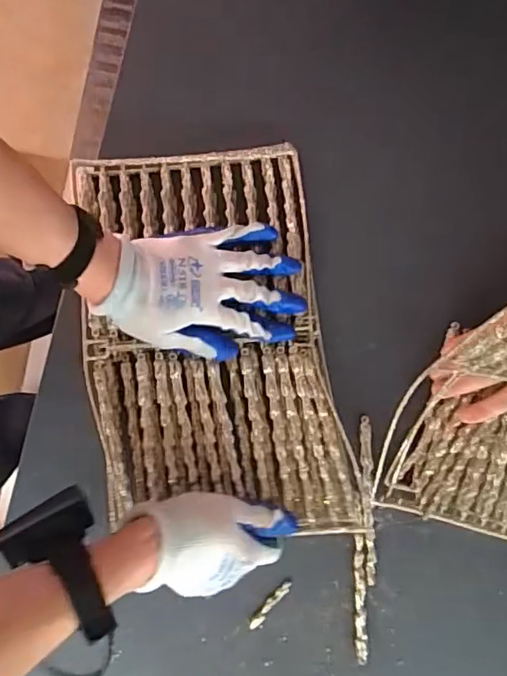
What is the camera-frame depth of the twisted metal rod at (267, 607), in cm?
51.9
